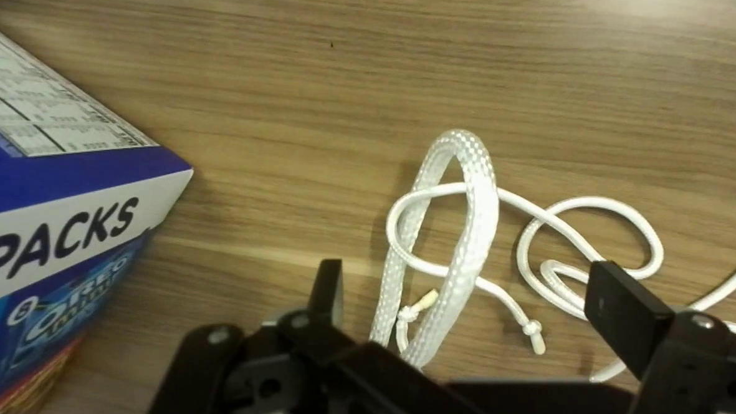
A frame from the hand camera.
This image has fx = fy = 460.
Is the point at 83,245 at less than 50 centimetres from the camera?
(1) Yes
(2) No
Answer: (1)
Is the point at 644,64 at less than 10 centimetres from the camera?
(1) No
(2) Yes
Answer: (1)
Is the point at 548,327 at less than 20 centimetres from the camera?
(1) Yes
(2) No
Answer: (2)
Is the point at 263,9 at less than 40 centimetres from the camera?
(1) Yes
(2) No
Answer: (1)
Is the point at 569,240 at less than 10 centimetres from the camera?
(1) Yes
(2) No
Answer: (2)
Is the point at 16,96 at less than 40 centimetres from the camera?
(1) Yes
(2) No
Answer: (1)
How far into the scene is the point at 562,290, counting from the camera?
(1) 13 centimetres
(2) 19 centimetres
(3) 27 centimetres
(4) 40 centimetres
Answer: (3)
